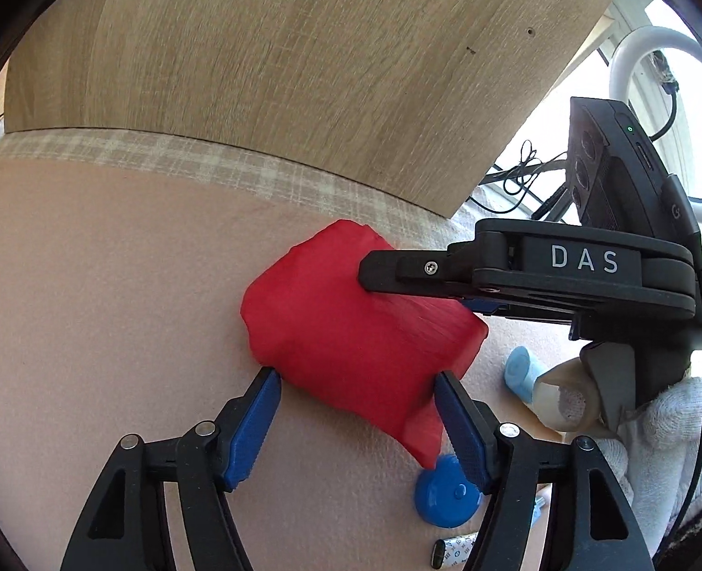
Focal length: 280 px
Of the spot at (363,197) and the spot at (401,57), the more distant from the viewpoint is the spot at (363,197).
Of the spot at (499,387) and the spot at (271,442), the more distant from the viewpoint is the spot at (499,387).
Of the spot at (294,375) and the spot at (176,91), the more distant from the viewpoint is the spot at (176,91).
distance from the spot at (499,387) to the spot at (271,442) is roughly 0.192 m
